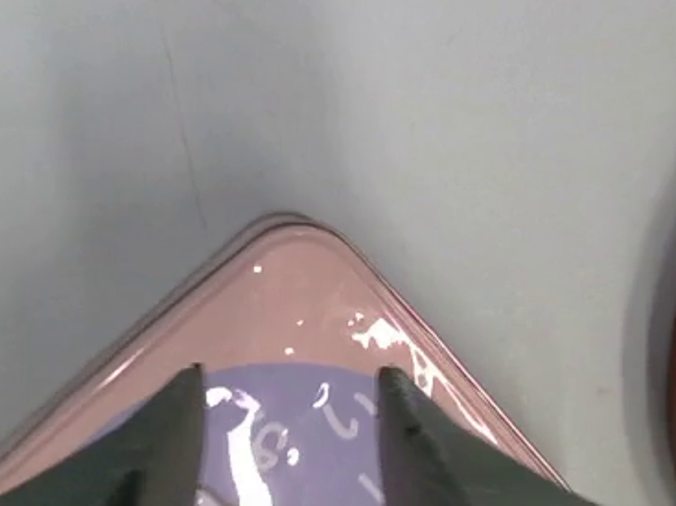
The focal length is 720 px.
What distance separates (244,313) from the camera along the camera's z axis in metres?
0.199

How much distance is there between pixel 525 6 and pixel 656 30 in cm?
5.0

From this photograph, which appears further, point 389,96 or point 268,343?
point 389,96

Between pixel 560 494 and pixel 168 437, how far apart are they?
5.4 cm

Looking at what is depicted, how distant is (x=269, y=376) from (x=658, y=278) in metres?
0.164

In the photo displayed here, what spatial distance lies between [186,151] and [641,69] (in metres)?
0.167

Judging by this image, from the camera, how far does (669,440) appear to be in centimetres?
28.7

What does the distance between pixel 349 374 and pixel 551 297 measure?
0.346 ft

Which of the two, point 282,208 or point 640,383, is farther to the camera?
point 640,383

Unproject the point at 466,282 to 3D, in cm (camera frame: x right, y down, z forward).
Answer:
(4.8, 1.1, 27.0)

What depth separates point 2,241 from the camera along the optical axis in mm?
244

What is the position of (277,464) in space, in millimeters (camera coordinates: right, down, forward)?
(-18, 62, 208)

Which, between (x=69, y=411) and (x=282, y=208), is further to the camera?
(x=282, y=208)

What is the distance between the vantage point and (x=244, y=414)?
204 mm

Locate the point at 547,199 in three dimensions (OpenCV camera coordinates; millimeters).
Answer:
(77, -19, 271)

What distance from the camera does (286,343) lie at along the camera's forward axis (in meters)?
0.202

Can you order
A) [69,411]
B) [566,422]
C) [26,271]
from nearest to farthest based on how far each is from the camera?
[69,411], [26,271], [566,422]

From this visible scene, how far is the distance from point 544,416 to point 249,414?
0.436 feet

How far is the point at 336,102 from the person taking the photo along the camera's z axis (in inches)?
10.05

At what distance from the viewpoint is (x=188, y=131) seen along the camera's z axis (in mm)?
249

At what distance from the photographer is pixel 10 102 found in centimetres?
23.9

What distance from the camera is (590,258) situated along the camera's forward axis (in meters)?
0.277

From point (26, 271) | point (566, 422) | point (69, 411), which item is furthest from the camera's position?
point (566, 422)
